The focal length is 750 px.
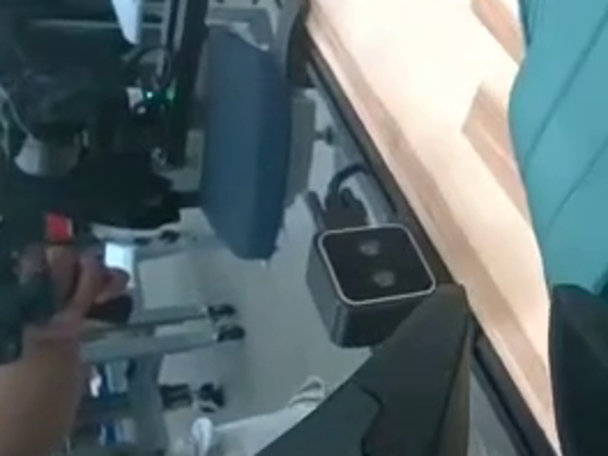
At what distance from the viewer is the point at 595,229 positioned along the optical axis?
0.15 meters

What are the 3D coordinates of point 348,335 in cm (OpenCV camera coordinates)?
(1.9, 4.3, 31.0)

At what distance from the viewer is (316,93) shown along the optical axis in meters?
0.46

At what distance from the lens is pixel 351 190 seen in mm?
376

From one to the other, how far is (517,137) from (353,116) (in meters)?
0.22

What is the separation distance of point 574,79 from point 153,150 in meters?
0.65

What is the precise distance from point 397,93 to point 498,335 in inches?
5.25

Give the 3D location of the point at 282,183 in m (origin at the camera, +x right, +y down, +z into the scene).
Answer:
(-0.042, -0.100, 1.689)

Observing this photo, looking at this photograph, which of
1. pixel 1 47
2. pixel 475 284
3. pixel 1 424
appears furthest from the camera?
pixel 1 47

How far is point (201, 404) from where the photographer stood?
12.333ft

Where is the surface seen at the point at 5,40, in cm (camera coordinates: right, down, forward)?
(-27.1, -17.5, 74.1)

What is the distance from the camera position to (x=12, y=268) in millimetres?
659

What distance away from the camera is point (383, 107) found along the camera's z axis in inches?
15.00

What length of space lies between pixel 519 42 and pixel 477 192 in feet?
0.21

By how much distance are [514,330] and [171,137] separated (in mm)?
546

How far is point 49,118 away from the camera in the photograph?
0.72 meters

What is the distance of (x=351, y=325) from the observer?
0.31 meters

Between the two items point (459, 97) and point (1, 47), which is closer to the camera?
point (459, 97)

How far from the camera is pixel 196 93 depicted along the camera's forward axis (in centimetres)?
75.0

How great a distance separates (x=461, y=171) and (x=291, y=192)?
1441 mm

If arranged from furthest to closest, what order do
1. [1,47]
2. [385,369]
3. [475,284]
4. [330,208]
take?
1. [1,47]
2. [330,208]
3. [475,284]
4. [385,369]

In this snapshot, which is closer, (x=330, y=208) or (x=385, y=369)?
(x=385, y=369)
